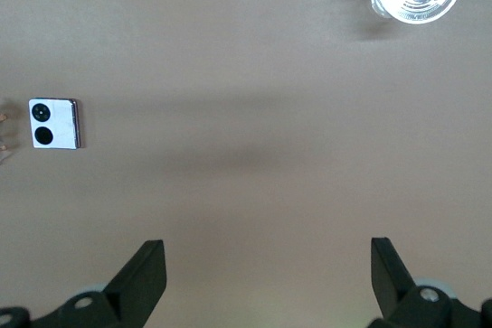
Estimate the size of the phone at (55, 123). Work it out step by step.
Physical span ~ 8.4 cm
Endpoints: (55, 98), (55, 147)
Span in pixels = 147 - 98 = 49 px
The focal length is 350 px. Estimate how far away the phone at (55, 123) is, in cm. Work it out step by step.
Distance = focal length * physical span / span in pixels = 350 * 8.4 / 49 = 60.0 cm
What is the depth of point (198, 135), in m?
0.594
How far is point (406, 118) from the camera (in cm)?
57.3
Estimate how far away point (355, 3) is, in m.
0.540
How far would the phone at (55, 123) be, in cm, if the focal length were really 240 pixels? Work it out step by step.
Distance = focal length * physical span / span in pixels = 240 * 8.4 / 49 = 41.1 cm
